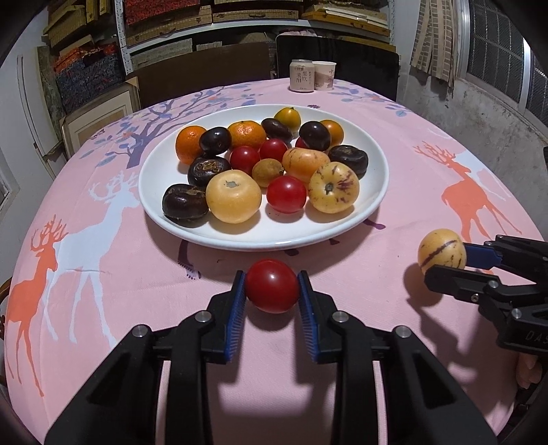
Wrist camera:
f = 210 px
With a depth crop keeping only points closer than some threshold, which of the paper cup or the fruit at pixel (334, 187) could be kept while the other is removed?
A) the fruit B) the paper cup
Answer: A
Would a stick that only spans the distance from the camera to the red tomato at pixel (271, 284) be long enough to touch the paper cup from the camera?
A) no B) yes
Answer: A
